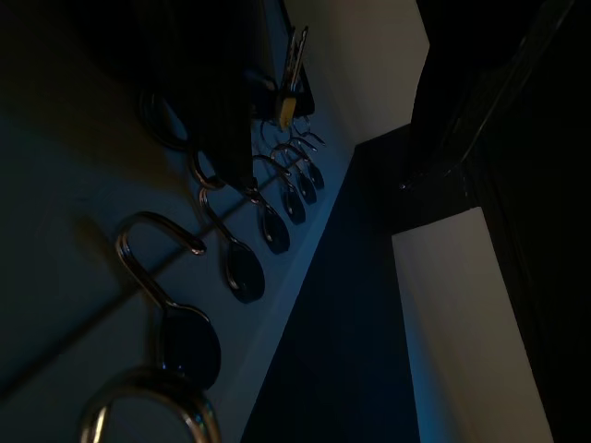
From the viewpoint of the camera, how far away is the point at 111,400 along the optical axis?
0.073 m

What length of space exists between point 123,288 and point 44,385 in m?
0.024

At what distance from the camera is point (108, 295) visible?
0.272ft

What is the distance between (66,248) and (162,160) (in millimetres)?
44

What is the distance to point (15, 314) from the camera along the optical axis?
0.220ft

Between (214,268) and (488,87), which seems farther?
(214,268)

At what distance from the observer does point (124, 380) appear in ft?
0.241

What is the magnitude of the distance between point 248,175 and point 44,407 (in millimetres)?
66

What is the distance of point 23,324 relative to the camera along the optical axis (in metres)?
0.068

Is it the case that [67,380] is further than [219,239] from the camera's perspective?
No

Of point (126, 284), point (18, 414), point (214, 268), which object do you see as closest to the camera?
point (18, 414)

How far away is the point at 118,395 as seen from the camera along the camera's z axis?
0.238 ft

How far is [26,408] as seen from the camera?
6.5cm

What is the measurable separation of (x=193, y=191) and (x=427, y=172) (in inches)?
2.92

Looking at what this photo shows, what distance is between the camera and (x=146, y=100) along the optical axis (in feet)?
0.347

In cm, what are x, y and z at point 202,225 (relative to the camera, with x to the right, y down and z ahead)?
(-3.1, -0.1, 12.2)

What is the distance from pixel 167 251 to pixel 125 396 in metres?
0.040

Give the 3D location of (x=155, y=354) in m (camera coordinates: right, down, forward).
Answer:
(-0.034, 0.031, 0.089)

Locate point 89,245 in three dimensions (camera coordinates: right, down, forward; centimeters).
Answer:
(-4.6, 0.3, 8.1)

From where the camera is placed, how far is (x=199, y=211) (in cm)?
12.3

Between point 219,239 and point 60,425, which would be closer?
point 60,425

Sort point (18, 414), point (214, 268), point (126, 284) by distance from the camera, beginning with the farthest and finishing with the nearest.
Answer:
point (214, 268) > point (126, 284) > point (18, 414)
